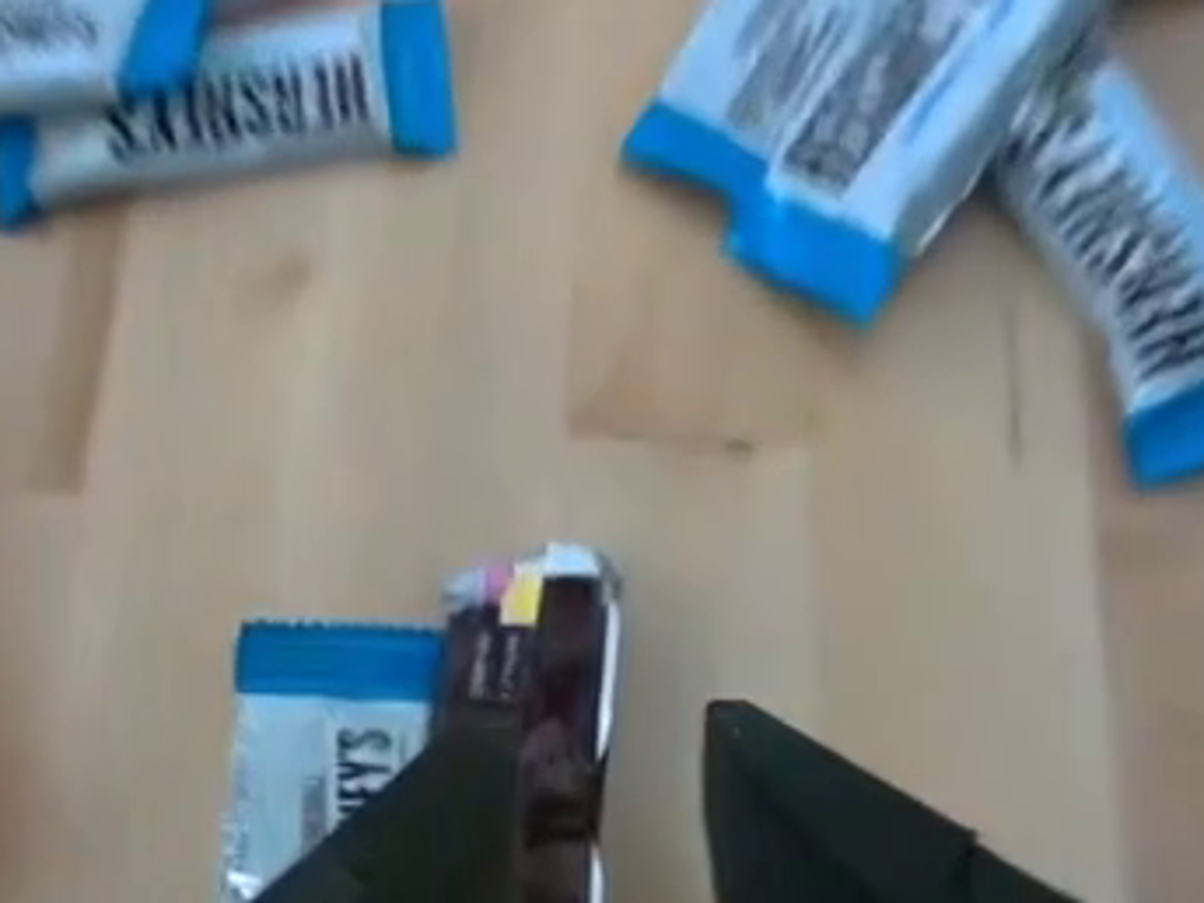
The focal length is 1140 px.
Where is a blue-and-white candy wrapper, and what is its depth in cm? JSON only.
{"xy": [239, 106], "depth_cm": 21.5}
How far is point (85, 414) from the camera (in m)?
0.209
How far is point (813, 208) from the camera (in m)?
0.194
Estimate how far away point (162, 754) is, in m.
0.191
